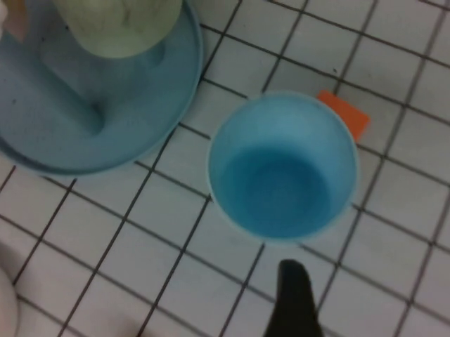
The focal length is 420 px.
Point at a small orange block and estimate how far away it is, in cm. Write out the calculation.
Pixel: (356, 121)
Endpoints: (330, 92), (363, 130)
Size in pixels = sqrt((363 - 330)^2 + (130 - 92)^2) = 50 px
Physical size ≈ 3.8 cm
Distance = focal length * physical size / size in pixels = 420 * 3.8 / 50 = 31.9 cm
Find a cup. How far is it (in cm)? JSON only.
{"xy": [283, 168], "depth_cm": 30.9}
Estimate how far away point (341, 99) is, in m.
0.323
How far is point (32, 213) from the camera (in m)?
0.338
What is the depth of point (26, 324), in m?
0.318
